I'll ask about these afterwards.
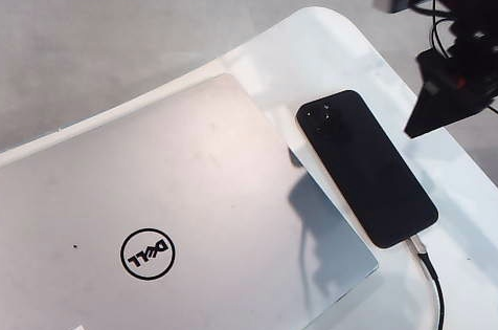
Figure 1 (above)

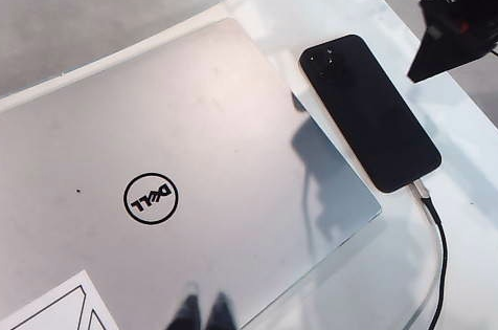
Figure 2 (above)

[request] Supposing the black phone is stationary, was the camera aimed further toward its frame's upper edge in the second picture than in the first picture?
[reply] No.
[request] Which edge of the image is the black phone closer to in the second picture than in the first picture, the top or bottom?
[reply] Top.
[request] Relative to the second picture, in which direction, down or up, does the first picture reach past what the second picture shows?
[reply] Up.
